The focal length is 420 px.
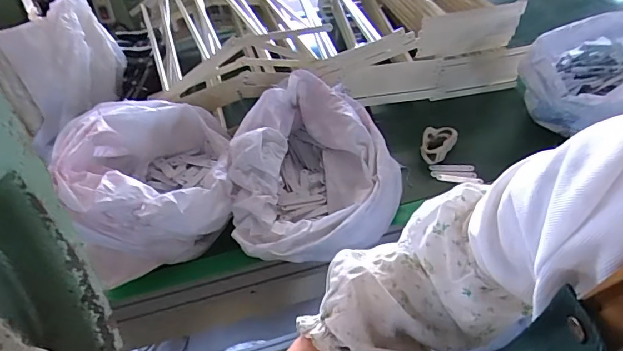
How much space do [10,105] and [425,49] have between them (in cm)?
91.4

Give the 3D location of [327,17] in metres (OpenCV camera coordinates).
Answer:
(0.058, -0.586, 1.572)

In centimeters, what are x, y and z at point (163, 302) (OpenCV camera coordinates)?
(-26.3, 22.6, 75.4)

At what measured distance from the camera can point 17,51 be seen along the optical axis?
939mm

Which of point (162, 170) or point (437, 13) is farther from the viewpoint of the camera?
point (437, 13)

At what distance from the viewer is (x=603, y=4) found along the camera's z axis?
164.9 cm

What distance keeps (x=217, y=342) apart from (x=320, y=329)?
1.246 m

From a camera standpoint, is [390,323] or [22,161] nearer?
[22,161]

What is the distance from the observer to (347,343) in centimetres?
36.1

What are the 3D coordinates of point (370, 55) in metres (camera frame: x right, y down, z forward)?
(0.131, -0.266, 0.944)

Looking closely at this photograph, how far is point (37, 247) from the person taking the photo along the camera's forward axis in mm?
196

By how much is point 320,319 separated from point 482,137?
2.677ft

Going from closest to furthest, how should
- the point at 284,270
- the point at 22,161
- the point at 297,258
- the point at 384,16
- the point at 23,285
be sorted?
the point at 22,161, the point at 23,285, the point at 297,258, the point at 284,270, the point at 384,16

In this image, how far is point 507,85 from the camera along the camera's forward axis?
108.8cm

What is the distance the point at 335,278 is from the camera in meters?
0.388

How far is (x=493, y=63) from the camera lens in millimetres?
1031

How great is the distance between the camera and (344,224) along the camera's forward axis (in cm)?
69.6

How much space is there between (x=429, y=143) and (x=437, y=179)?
0.098 m

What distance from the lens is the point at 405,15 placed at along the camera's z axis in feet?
3.598

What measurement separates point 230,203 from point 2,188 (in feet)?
1.882

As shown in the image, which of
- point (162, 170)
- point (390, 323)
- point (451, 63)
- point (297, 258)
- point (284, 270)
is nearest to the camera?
point (390, 323)

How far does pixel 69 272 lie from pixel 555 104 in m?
0.901

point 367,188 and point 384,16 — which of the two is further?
point 384,16
